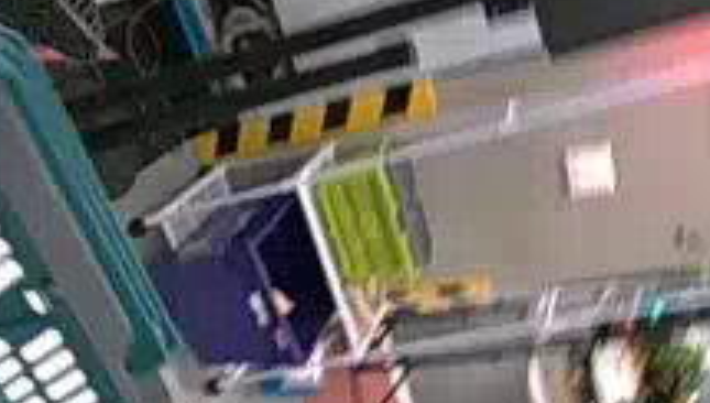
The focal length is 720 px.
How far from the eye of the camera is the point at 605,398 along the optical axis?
15.276 feet

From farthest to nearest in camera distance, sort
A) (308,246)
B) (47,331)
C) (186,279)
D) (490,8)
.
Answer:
1. (308,246)
2. (186,279)
3. (490,8)
4. (47,331)

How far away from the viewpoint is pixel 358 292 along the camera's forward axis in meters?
2.05

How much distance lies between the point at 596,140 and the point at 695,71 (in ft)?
1.14

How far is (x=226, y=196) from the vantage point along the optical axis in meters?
2.20

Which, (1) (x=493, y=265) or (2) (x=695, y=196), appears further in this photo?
(1) (x=493, y=265)

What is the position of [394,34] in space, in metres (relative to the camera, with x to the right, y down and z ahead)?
(0.115, -0.474, 2.061)

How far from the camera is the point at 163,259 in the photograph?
1882mm

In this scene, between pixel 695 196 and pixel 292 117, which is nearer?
pixel 695 196

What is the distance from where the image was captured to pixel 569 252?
2.10m

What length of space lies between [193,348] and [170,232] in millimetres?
320

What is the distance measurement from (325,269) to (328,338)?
203mm

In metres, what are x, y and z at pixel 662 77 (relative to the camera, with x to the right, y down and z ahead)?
(0.728, -0.293, 1.676)

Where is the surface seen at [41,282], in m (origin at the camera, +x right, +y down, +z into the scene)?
(-0.157, 0.041, 0.362)

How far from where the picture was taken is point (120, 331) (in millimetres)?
361

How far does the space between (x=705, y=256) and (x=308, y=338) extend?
1.14 meters

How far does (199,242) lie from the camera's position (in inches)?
74.04

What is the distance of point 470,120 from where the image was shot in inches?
79.88

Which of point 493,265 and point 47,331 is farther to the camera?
point 493,265

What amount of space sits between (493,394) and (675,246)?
2.51m

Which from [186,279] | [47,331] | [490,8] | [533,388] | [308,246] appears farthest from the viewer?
[533,388]

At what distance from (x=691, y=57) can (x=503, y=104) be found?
491 millimetres

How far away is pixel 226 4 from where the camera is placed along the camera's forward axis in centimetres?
219.6
